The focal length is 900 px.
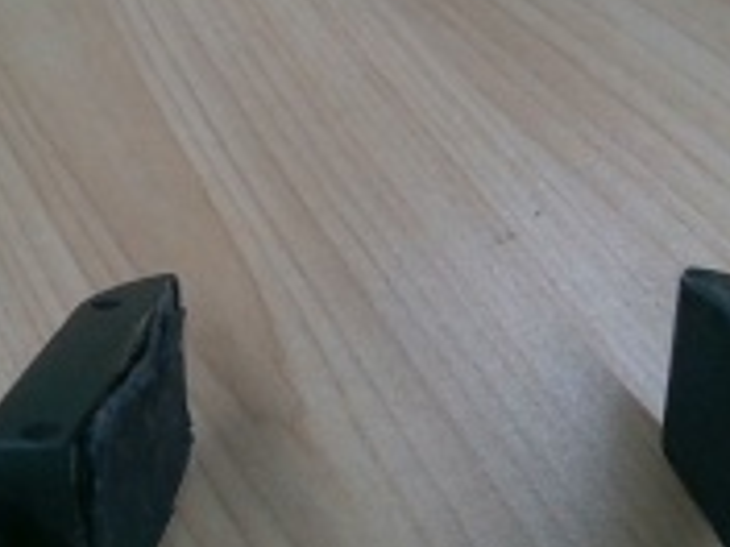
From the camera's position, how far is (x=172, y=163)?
127mm

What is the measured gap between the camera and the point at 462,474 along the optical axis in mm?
104

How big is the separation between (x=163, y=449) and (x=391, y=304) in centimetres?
4.3

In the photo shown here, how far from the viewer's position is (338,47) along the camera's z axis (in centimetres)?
13.9

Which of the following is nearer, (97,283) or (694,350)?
(694,350)

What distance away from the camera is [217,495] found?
0.102m

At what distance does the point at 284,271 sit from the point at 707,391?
0.183 feet

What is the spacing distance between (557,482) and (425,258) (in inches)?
1.32

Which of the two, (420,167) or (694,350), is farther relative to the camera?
(420,167)

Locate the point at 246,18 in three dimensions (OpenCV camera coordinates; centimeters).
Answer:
(-1.9, -4.0, 14.2)

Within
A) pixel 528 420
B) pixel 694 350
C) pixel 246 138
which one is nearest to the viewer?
pixel 694 350

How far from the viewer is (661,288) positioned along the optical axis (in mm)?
117

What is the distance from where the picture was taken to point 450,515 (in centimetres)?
10.1

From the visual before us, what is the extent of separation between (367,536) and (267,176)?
52 millimetres

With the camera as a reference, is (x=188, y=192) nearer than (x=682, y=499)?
No

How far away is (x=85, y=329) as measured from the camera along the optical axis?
7.8cm

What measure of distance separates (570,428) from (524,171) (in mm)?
38

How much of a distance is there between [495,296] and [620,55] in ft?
0.157

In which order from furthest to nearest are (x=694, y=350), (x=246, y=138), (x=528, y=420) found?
(x=246, y=138), (x=528, y=420), (x=694, y=350)

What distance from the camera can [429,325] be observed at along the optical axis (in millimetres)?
114

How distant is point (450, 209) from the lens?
0.123 meters

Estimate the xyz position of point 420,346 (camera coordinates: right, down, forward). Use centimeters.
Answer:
(0.7, 0.9, 11.2)

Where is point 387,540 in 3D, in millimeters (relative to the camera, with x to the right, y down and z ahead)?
(3, 30, 100)
